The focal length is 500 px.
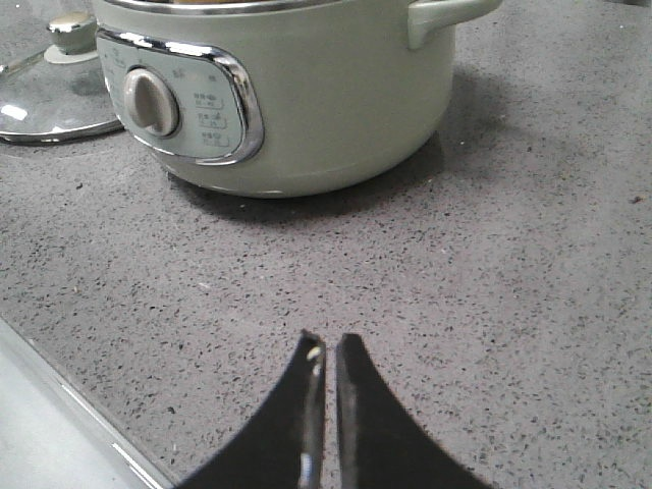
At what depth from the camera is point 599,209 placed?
312 mm

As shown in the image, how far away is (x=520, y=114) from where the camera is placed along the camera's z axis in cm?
39.9

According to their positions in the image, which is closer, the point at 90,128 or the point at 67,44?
the point at 90,128

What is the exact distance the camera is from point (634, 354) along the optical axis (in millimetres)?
237

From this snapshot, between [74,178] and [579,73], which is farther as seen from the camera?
[579,73]

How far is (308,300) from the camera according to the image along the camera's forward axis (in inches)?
10.89

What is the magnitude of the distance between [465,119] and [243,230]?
20.2 centimetres

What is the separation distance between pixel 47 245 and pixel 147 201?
2.67 inches

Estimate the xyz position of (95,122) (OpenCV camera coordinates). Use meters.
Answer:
(-0.204, -0.096, 0.436)

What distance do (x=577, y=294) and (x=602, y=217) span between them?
0.225 feet

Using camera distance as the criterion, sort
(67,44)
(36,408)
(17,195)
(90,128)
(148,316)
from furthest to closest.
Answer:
(67,44), (90,128), (17,195), (148,316), (36,408)

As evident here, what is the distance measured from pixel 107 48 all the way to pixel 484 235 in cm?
24.5

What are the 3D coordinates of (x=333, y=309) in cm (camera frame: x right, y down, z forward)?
(0.2, 4.1, 27.0)

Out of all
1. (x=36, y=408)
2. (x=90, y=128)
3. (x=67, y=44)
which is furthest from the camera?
(x=67, y=44)

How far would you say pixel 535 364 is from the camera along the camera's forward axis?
23.8 cm

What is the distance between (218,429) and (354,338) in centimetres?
14.3

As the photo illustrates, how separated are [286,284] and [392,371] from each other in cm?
8.0

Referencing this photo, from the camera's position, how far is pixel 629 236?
293mm

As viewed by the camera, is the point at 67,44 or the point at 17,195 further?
the point at 67,44

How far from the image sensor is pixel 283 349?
254 millimetres

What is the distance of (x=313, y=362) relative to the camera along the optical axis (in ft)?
0.32

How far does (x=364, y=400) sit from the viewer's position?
83 mm

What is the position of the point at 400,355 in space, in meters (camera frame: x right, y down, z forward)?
(0.035, 0.060, 0.247)
